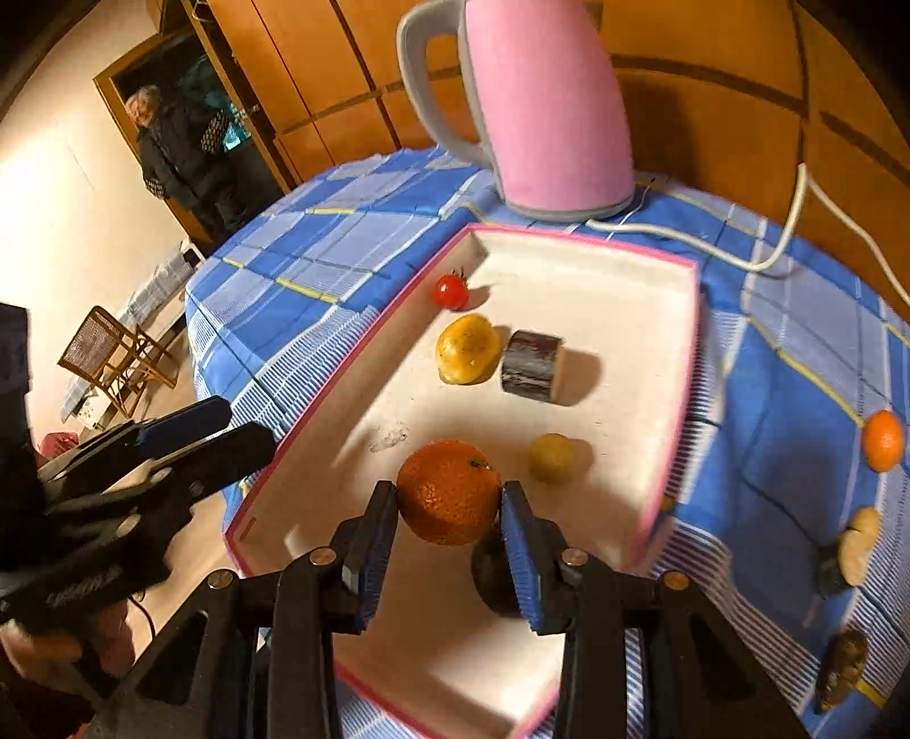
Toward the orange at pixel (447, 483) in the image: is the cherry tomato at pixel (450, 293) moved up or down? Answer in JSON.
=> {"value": "down"}
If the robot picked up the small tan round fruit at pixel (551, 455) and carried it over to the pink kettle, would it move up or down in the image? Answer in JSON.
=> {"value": "up"}
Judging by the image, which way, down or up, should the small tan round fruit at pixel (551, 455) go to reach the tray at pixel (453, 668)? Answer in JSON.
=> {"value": "down"}
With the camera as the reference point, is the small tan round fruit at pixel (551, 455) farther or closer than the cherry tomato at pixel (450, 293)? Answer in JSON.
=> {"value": "closer"}
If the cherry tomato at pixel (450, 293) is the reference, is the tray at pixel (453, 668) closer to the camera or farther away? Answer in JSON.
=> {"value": "closer"}
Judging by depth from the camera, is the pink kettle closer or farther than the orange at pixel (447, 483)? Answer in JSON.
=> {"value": "farther"}
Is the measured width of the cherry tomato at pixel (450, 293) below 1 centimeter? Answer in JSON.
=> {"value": false}
